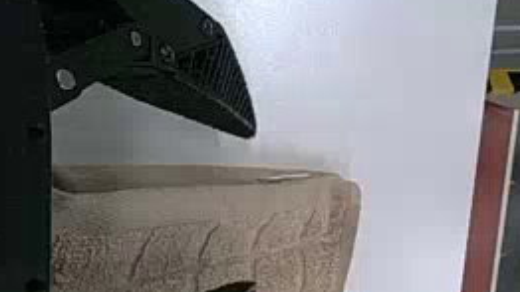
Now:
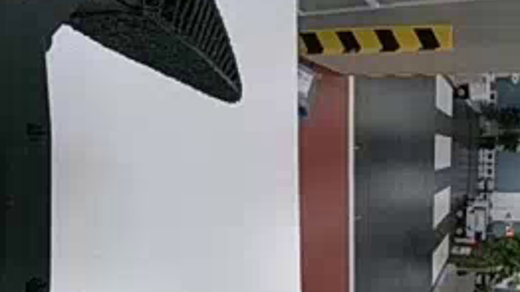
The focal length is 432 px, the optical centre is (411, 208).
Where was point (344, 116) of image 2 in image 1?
[504, 148]
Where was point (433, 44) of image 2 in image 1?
out of view
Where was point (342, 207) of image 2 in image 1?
[489, 241]
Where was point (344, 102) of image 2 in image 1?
[506, 134]
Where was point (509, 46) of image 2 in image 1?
out of view
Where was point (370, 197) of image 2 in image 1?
[519, 230]
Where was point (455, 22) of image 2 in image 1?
out of view
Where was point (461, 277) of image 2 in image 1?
out of view
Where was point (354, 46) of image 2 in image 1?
out of view
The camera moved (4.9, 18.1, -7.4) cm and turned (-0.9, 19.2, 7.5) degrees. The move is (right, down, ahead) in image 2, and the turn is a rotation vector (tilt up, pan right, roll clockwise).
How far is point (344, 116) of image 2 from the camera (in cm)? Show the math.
Match in image 1: (504, 148)
Lens distortion: small
With the camera's turn undone = (504, 148) rotated by (0.9, -19.2, -7.5) degrees = (349, 140)
Disparity in y = 140 - 116 = 24 px
Pixels from centre = 140 - 208 = -68 px
Depth = (focal length * move down - pixels from centre * move ahead) / disparity = (432 * 18.1 - (-68) * (-7.4)) / 24 = (7819.2 - 503.2) / 24 = 7316 / 24 = 304.8 cm
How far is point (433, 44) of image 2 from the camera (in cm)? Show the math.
Match in image 1: out of view, so can't triangulate
Depth: about 196.1 cm
